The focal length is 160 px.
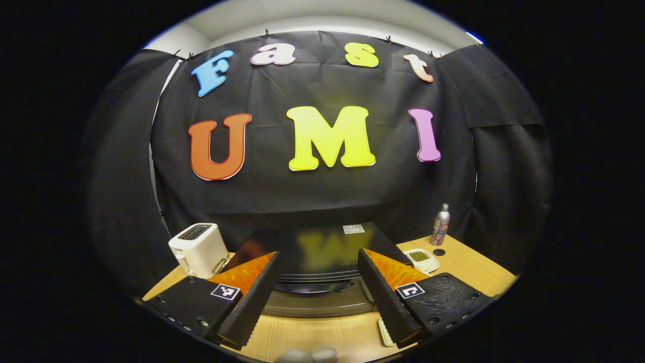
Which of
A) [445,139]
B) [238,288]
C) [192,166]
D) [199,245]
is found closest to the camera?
[238,288]

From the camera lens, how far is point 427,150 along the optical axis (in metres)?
0.584

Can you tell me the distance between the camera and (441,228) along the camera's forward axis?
41.8 cm

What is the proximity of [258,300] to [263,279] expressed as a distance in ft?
0.067

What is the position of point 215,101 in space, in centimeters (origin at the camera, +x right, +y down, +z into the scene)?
(-46.0, -41.7, 49.3)

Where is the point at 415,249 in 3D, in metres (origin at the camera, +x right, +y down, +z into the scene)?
(0.318, 0.243, 0.433)

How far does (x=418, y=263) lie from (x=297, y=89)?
804mm

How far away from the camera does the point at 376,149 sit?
576 mm

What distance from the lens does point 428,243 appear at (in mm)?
458

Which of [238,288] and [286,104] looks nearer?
[238,288]

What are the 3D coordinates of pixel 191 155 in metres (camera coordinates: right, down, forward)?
(-0.532, -0.140, 0.492)

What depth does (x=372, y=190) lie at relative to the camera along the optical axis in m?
0.579

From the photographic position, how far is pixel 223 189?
52.2 centimetres

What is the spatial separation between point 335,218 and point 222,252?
442 mm

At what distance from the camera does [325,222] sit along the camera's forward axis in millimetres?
566

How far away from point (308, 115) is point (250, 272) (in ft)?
1.907

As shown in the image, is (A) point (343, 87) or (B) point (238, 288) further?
(A) point (343, 87)

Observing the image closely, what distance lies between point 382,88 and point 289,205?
692 millimetres

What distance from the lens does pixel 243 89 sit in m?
0.503

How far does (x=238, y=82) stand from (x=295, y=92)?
0.279 m

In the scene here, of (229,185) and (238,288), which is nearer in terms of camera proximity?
(238,288)

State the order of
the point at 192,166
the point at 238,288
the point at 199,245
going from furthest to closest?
1. the point at 192,166
2. the point at 199,245
3. the point at 238,288

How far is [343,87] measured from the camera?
0.547m
